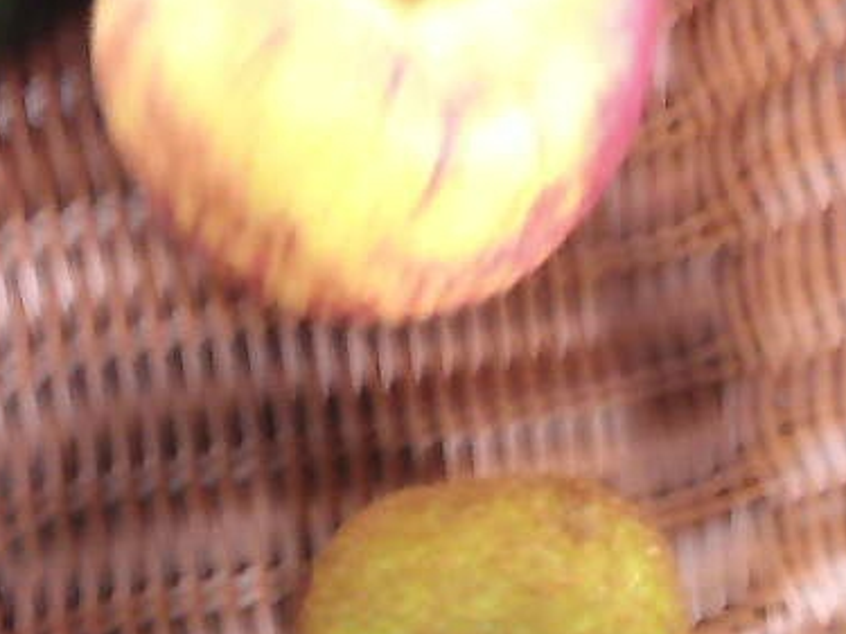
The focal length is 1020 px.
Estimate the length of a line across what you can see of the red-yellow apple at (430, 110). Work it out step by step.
Physical span ≈ 6.5 cm
Edge pixels: (102, 110), (639, 110)
Apparent span = 639 - 102 = 537 px
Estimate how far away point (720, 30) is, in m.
0.178
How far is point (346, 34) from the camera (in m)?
0.110
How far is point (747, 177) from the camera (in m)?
0.177
